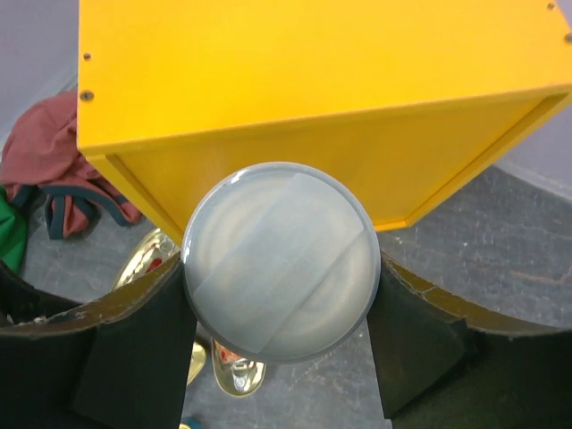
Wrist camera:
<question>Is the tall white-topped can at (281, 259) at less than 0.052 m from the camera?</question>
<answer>No</answer>
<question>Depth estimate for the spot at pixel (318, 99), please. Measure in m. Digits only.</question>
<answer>0.222</answer>
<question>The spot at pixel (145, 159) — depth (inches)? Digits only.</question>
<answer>9.3</answer>
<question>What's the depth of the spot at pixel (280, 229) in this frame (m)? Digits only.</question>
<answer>0.111</answer>
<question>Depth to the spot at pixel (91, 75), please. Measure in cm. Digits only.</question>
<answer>22.1</answer>
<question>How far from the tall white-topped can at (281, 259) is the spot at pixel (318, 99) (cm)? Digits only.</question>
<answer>14.4</answer>
